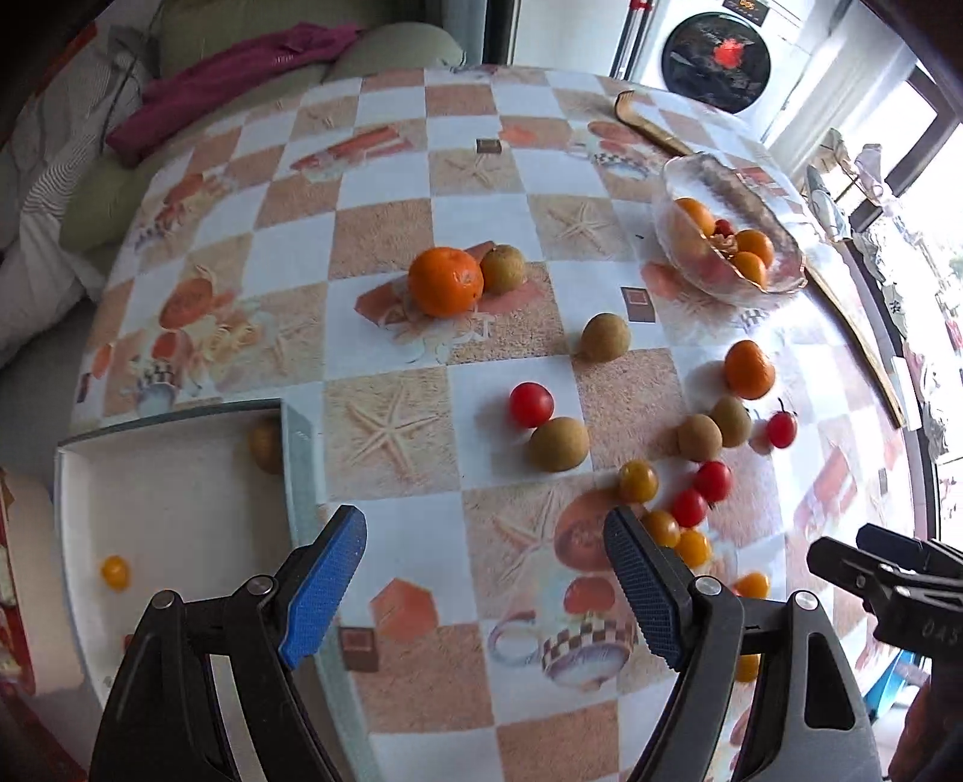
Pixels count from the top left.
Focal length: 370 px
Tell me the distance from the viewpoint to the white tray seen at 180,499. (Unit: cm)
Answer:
15.2 cm
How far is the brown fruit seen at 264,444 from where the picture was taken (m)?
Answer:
0.145 m
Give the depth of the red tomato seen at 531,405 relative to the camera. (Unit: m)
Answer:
0.168 m
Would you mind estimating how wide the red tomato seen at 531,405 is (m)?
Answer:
0.022 m
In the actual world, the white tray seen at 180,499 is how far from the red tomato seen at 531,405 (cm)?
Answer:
20.0 cm
